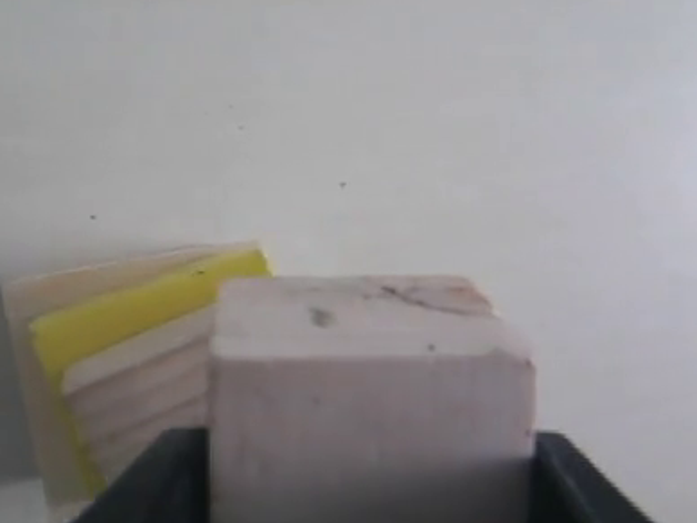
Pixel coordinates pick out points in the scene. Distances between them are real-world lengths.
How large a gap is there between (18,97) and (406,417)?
279mm

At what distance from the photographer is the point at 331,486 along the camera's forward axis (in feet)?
0.34

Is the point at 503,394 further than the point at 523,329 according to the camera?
No

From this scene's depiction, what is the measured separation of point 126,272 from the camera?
274 mm

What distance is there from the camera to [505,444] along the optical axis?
0.348 ft

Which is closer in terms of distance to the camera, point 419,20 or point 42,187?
point 42,187

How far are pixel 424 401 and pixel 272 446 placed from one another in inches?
0.74

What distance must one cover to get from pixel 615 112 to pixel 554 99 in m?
0.03

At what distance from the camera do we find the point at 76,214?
34.3 cm

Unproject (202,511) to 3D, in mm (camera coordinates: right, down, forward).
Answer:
(-18, 31, 109)

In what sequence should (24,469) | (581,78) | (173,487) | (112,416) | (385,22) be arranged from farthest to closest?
(581,78)
(385,22)
(24,469)
(112,416)
(173,487)

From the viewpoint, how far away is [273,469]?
10.4 cm

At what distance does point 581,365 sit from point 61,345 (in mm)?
268

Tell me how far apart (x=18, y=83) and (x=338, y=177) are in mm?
129

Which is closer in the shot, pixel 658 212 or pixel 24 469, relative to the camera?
pixel 24 469

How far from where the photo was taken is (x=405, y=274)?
1.263ft

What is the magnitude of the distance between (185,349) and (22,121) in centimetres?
20.3

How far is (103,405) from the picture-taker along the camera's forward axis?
6.51 inches

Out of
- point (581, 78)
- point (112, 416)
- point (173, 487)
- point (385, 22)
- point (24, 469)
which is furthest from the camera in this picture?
point (581, 78)

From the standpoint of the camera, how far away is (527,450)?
0.11 meters

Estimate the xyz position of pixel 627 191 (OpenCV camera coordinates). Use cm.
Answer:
(13.2, -3.3, 41.8)

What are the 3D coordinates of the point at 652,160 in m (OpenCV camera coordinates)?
(0.146, -0.048, 0.422)

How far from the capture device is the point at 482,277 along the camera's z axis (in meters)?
0.40
